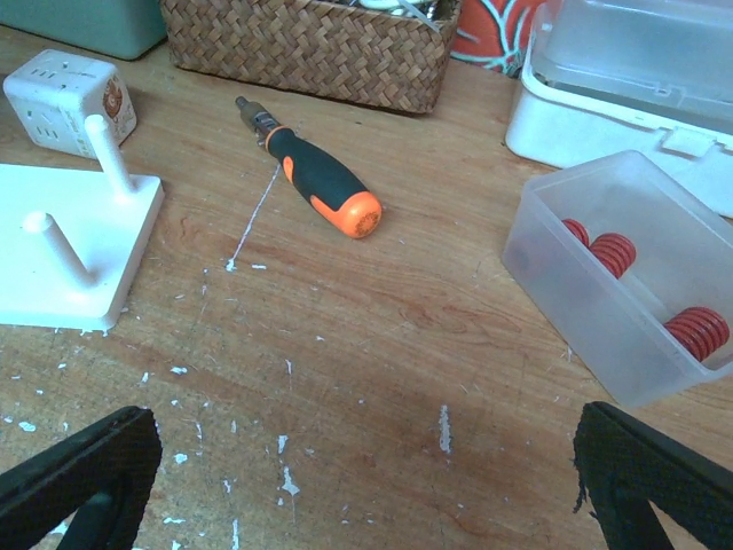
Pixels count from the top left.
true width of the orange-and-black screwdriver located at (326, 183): 3 centimeters.
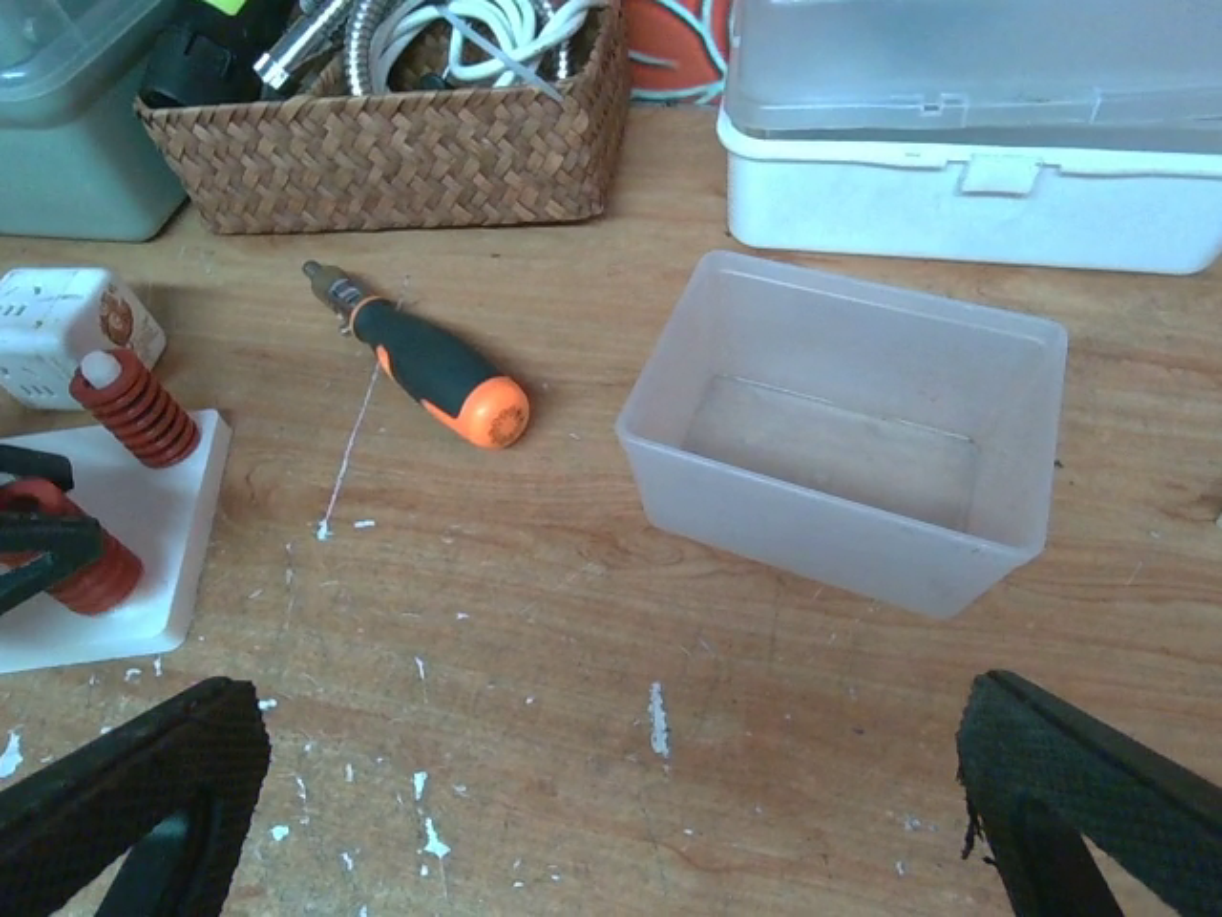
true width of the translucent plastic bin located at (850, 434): 15 centimeters.
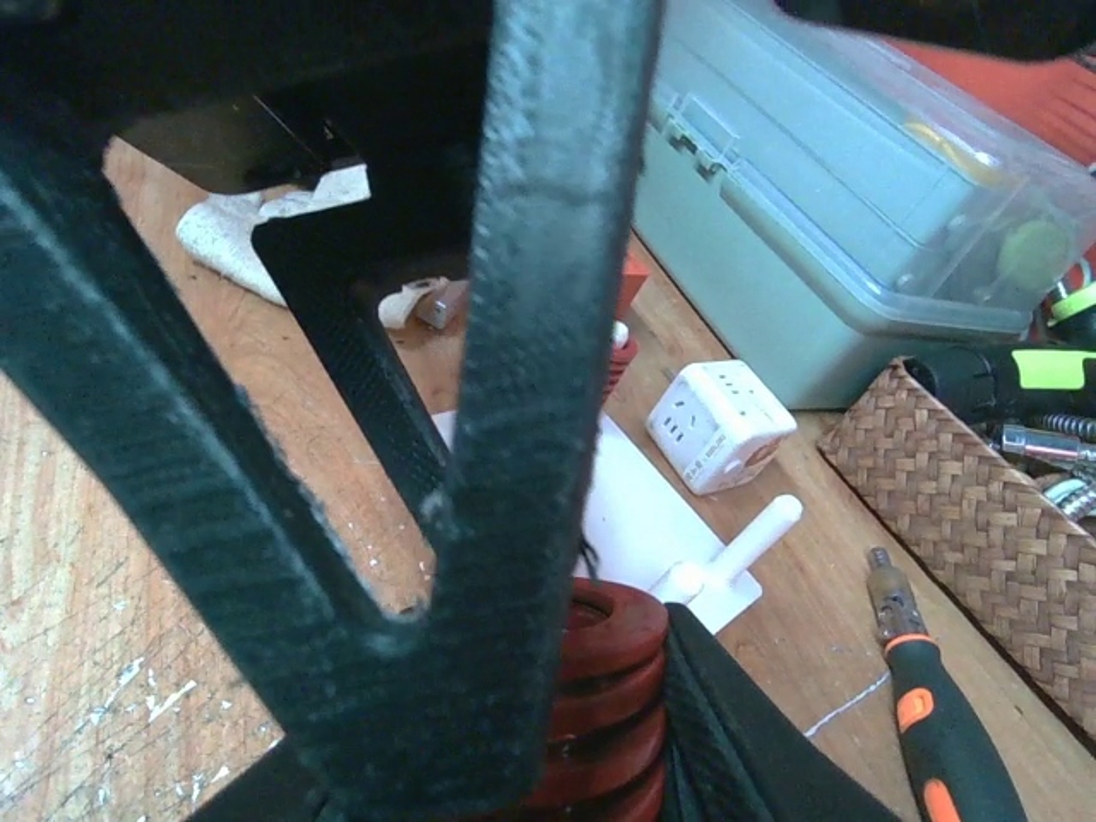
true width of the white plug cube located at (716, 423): 7 centimeters.
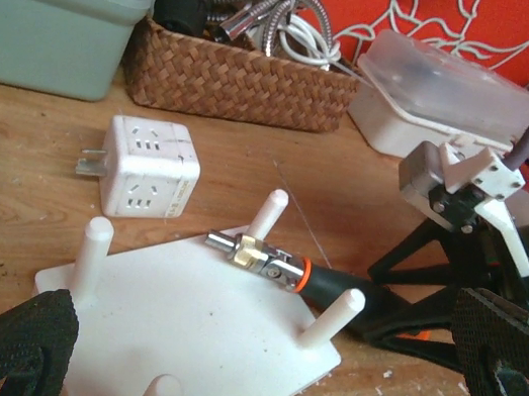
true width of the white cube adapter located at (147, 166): 9 centimeters.
